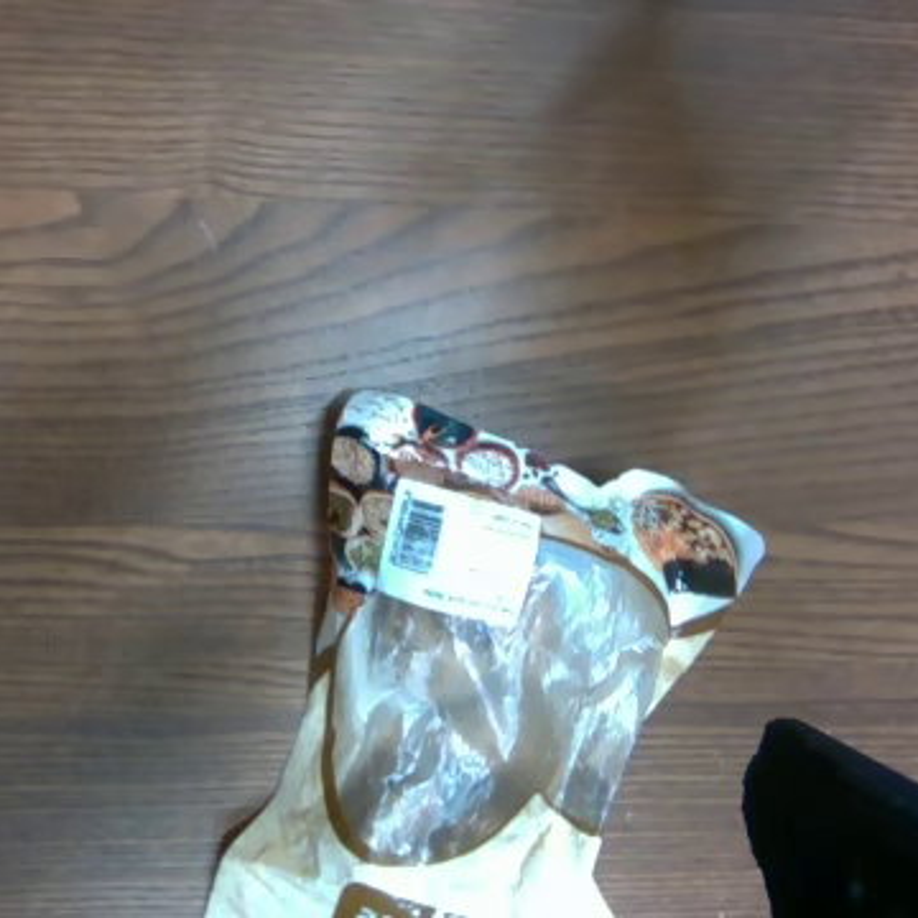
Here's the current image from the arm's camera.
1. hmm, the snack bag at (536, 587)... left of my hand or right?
right
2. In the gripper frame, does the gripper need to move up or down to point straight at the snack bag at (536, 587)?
down
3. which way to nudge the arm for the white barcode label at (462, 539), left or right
right
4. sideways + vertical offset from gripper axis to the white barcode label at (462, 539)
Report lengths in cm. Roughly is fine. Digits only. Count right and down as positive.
(4, 7)
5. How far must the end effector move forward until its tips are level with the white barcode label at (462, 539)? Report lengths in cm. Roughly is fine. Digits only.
16
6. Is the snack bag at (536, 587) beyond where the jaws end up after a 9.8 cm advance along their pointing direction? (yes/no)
Yes
